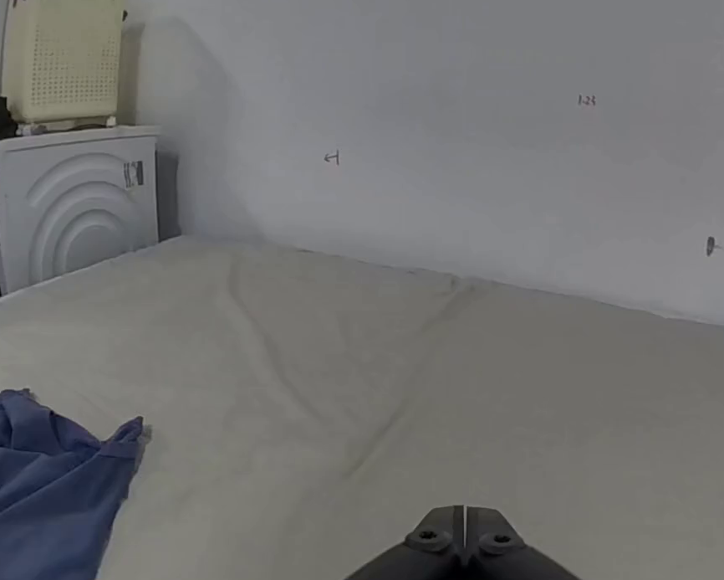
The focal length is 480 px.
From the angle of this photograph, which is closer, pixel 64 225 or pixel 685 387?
pixel 685 387

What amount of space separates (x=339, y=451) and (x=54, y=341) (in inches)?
21.38

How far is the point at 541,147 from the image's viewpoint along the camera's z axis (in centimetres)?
100.8

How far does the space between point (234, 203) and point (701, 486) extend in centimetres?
141.0

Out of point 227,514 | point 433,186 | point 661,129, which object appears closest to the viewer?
point 227,514

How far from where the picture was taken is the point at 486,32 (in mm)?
999

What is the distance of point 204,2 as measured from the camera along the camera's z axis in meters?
1.359

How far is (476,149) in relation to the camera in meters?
1.081

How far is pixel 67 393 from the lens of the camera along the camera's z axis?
21.91 inches

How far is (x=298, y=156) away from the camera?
131.8cm

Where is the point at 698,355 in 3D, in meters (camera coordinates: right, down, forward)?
(0.602, 0.116, 0.701)

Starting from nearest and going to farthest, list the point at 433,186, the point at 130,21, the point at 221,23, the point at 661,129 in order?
the point at 661,129 < the point at 433,186 < the point at 221,23 < the point at 130,21

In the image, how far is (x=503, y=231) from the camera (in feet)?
3.603

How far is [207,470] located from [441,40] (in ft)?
3.442

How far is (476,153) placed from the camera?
1.084 meters

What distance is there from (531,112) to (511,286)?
0.415 meters

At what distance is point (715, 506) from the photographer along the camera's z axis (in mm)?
354

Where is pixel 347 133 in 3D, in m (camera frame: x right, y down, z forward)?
(-0.049, -0.415, 1.232)

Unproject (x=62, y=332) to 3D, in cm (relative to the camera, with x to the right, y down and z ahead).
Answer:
(-52.3, 6.5, 72.9)

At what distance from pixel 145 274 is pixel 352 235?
54.9 centimetres

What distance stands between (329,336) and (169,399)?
277mm

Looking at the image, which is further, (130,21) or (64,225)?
(130,21)

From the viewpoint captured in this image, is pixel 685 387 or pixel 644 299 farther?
pixel 644 299
